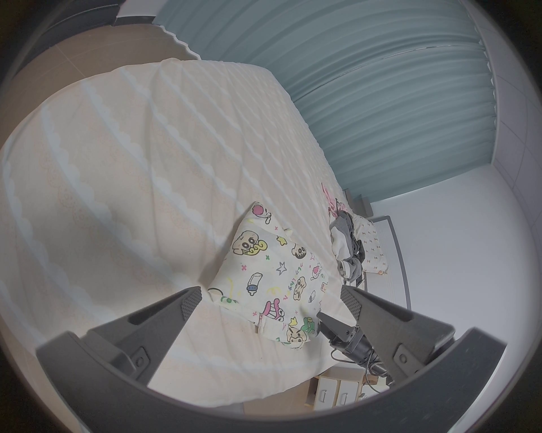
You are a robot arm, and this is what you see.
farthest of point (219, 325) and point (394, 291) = point (394, 291)
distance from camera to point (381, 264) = 123.5 cm
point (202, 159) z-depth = 21.6 cm
